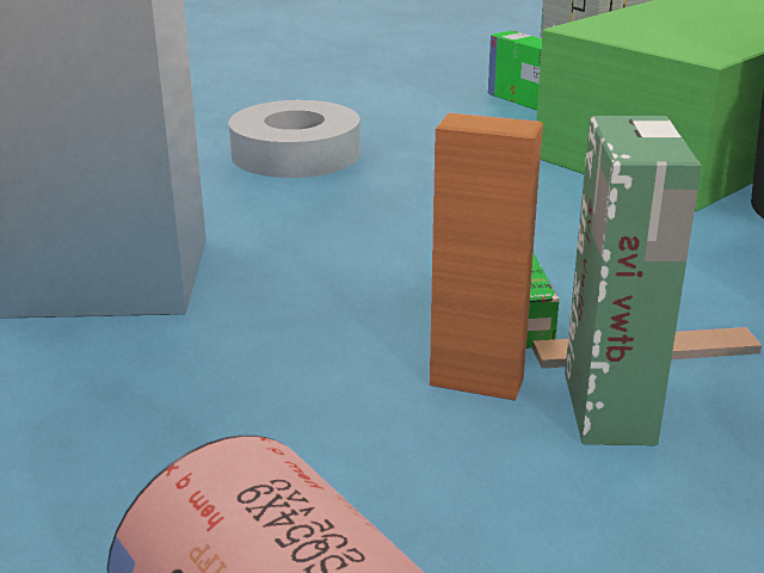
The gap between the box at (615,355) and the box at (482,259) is 1.4 centimeters.
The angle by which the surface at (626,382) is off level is 90°.
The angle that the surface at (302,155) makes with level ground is 90°.
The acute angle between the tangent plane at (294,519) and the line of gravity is 84°.
